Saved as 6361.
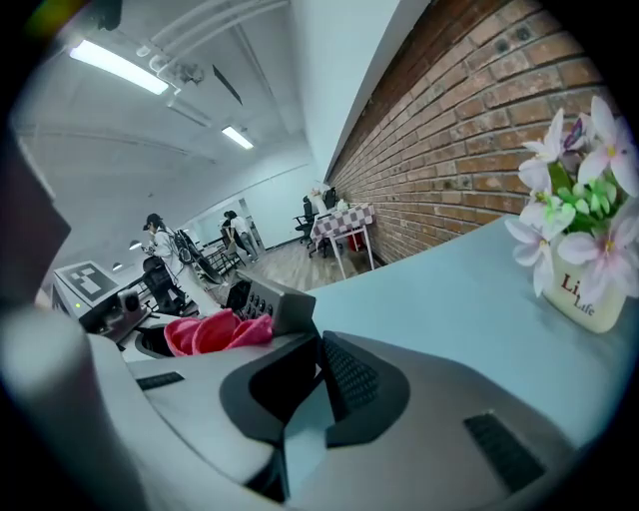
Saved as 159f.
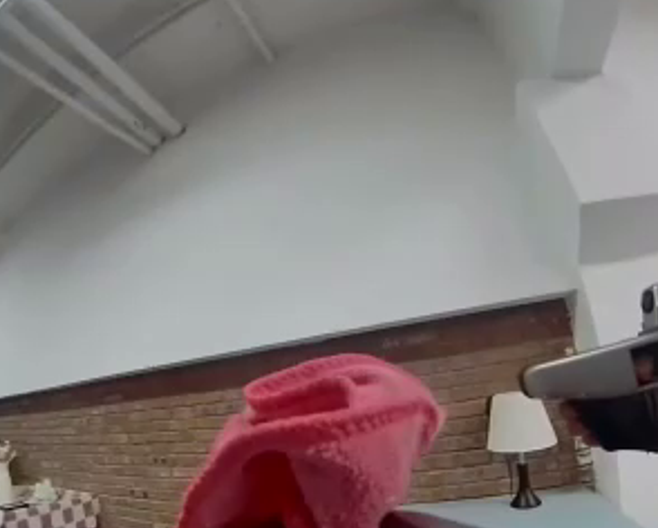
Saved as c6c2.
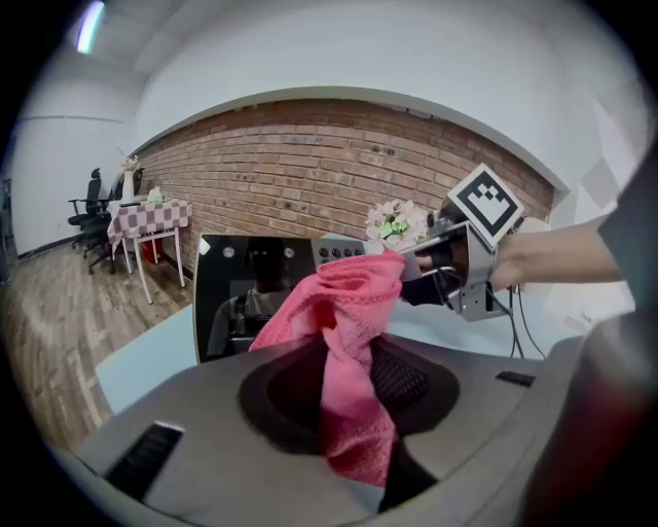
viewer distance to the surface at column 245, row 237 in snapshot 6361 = 3.6 m
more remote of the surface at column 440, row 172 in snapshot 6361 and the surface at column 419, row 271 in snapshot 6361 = The surface at column 440, row 172 in snapshot 6361
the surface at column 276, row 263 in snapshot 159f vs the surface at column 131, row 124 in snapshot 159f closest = The surface at column 276, row 263 in snapshot 159f
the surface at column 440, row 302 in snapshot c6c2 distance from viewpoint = 0.2 m
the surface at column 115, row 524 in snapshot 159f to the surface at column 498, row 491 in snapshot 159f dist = 1.9 m
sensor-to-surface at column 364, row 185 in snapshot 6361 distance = 1.4 m
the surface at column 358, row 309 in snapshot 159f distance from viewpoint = 1.2 m
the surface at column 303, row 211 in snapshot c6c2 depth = 0.8 m
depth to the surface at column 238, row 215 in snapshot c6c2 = 0.8 m
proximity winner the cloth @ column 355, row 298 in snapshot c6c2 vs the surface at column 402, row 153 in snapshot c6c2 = The cloth @ column 355, row 298 in snapshot c6c2
